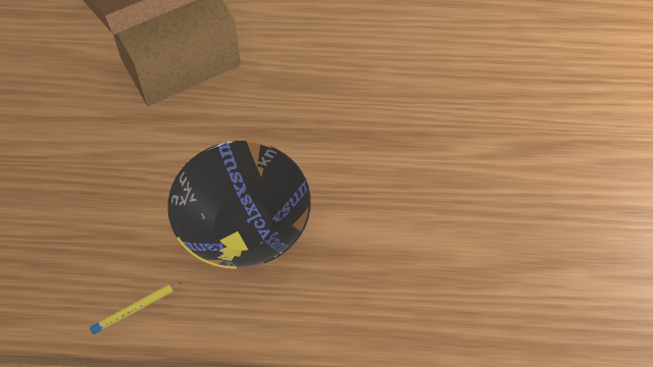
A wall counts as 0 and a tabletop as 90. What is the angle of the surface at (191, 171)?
~32 degrees
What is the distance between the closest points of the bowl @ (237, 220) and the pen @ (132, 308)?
~3.7 cm
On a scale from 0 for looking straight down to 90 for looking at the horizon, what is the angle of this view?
~28 degrees
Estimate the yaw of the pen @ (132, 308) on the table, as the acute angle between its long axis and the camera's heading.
~58 degrees
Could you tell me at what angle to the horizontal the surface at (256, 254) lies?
~50 degrees
